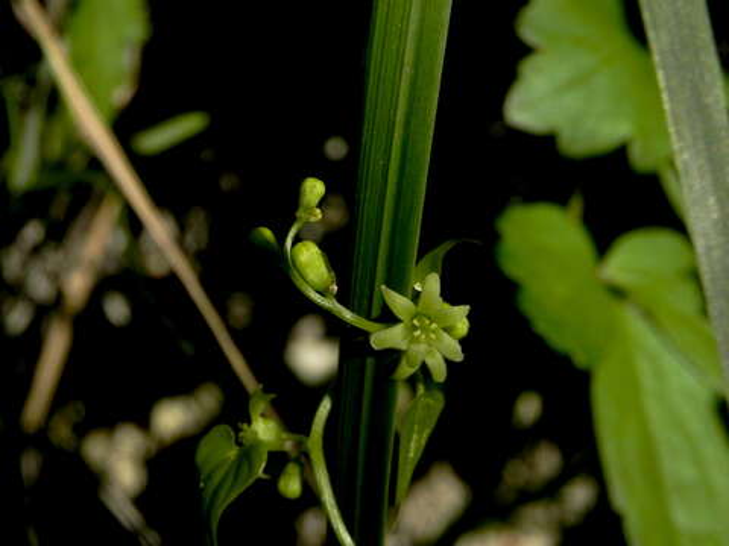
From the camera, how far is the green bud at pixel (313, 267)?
8.3 centimetres

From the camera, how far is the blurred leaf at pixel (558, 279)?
12.4 centimetres

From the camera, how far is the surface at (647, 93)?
12.1 centimetres

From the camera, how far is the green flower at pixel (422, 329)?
8.3 centimetres

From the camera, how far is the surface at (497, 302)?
12.6 centimetres

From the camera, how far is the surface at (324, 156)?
13.8 centimetres

